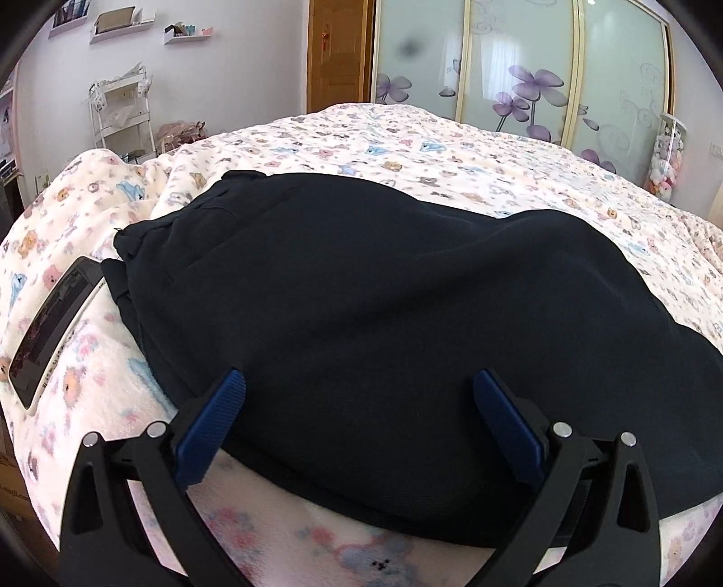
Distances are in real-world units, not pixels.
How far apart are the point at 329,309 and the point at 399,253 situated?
0.06 metres

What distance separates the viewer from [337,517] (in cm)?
6.9

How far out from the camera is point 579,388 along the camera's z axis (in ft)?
0.32

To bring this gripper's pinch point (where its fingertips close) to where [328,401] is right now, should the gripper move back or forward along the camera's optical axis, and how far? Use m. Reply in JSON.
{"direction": "back", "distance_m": 0.037}

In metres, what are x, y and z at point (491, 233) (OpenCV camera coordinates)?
(0.089, -0.042, 0.171)

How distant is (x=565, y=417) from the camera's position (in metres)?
0.09

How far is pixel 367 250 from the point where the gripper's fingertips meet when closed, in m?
0.06

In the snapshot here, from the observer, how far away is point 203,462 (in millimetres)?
60

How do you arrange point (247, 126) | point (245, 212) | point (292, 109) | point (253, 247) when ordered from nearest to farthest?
point (253, 247) < point (245, 212) < point (247, 126) < point (292, 109)

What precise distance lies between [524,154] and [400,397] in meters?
0.93

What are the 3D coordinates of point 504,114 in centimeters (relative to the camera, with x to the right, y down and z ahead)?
(103.0, -128.7, 147.7)

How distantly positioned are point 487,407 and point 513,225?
5.63 inches

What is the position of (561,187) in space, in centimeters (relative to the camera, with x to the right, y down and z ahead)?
(37.6, -20.3, 39.2)

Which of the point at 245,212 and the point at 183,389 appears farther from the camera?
the point at 245,212

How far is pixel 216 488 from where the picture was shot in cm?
6.8

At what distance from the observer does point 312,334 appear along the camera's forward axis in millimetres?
111

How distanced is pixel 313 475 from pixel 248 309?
75 mm

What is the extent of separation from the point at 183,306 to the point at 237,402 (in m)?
0.06

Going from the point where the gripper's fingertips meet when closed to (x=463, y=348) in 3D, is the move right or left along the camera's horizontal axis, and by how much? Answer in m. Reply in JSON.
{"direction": "right", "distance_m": 0.044}

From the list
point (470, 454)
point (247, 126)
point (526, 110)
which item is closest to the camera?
point (470, 454)

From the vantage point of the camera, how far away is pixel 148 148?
1222 millimetres

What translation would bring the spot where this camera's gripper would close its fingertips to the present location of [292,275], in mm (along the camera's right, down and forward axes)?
(-33, -44, 2)

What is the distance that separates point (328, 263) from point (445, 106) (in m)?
2.16

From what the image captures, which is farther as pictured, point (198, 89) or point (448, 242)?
point (198, 89)

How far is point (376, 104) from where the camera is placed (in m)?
0.80

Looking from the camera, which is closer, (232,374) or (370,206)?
(232,374)

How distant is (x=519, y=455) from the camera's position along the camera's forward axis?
0.208ft
